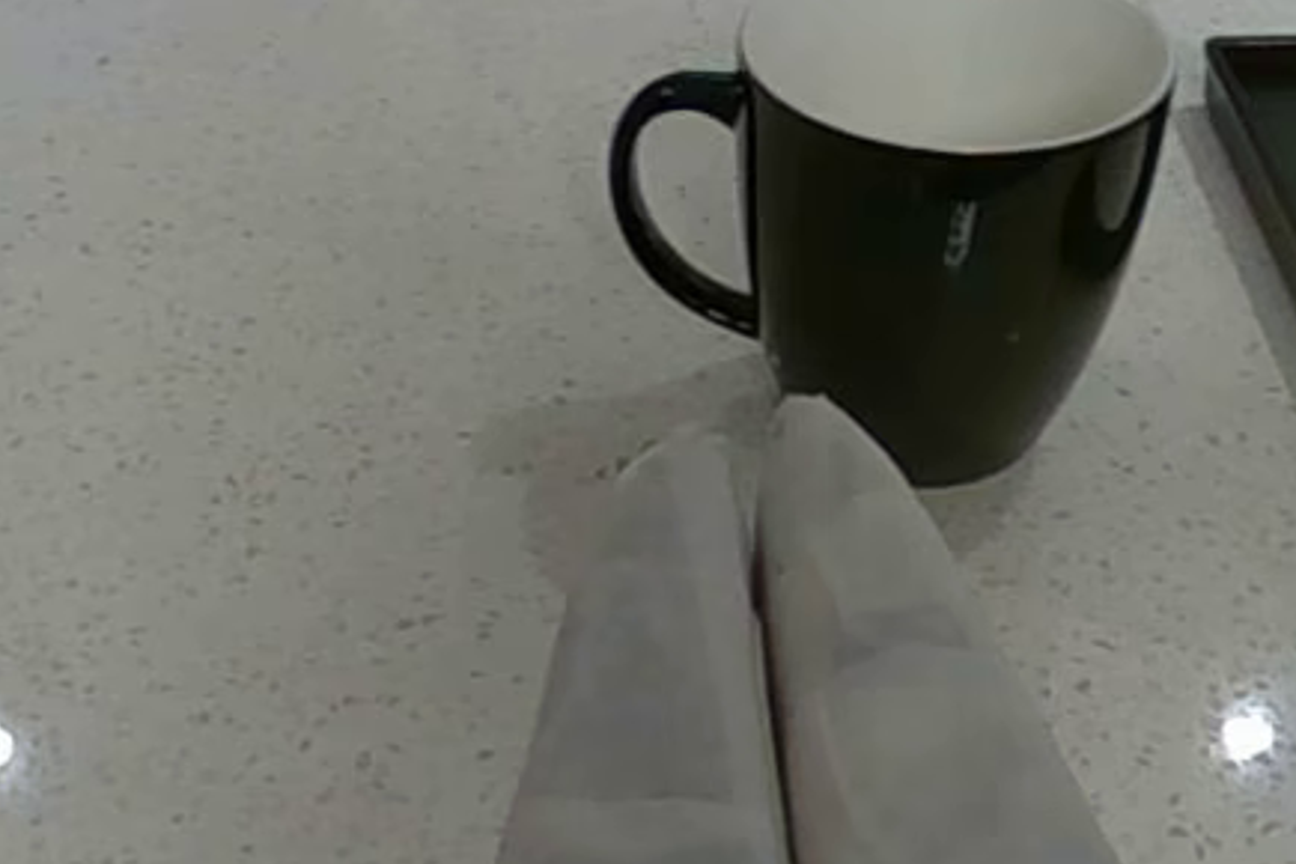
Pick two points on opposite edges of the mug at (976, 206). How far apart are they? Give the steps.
True span ≈ 9.8 cm
Opposite edges: (737, 37), (1114, 303)
Apparent span = √((1114 - 737)² + (303 - 37)²) = 461 px
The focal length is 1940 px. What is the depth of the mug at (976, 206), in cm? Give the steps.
Distance from the camera = focal length · true span / apparent span = 1940 · 9.8 / 461 = 41.2 cm
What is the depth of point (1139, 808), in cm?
37.7
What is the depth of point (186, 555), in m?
0.440
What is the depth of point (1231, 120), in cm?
54.4
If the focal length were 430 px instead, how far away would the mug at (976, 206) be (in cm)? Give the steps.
Distance from the camera = focal length · true span / apparent span = 430 · 9.8 / 461 = 9.1 cm
